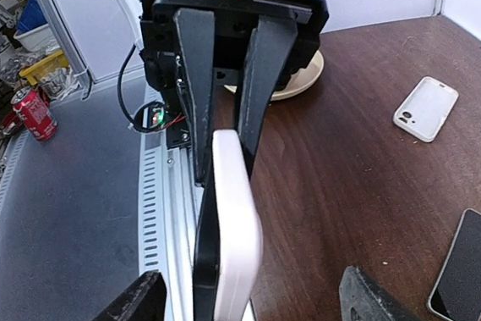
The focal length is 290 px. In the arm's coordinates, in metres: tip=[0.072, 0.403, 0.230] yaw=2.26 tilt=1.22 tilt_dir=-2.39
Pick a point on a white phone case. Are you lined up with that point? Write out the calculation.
White phone case: at (237, 204)
Spot straight below the gripper: (253, 288)
Error right in the picture ≈ 0.001 m
Error up in the picture ≈ 0.016 m
Picture right, in the arm's axes = (cos(yaw), sin(yaw)) = (cos(2.26), sin(2.26)) = (-0.636, 0.772)
Picture up, in the arm's axes = (-sin(yaw), cos(yaw)) = (-0.772, -0.636)
Move = error right × picture right + error up × picture up = 0.001 × (-0.636, 0.772) + 0.016 × (-0.772, -0.636) = (-0.013, -0.009) m
Target = tip + move = (0.072, 0.403) + (-0.013, -0.009) = (0.059, 0.394) m
Length of the move = √((-0.013)² + (-0.009)²) = 0.016 m
Lined up (within 0.02 m)? 0.016 < 0.02, so yes
